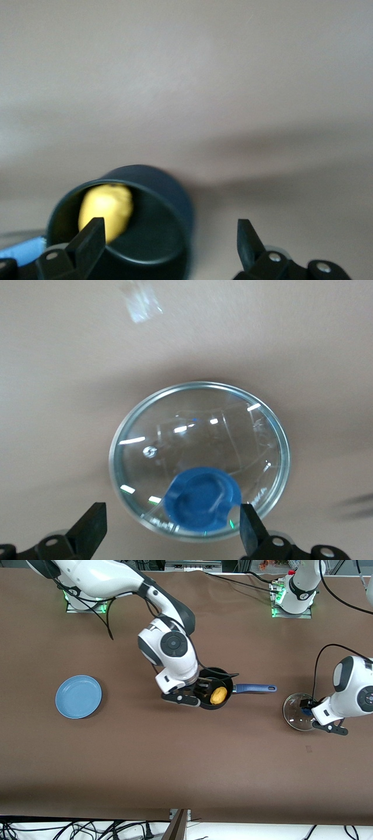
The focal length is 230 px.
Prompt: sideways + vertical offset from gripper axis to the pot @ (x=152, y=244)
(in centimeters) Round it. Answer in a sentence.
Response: In the wrist camera view, aligning the jaws with the pot @ (x=152, y=244) takes a move of 4 centimetres left and 11 centimetres down.

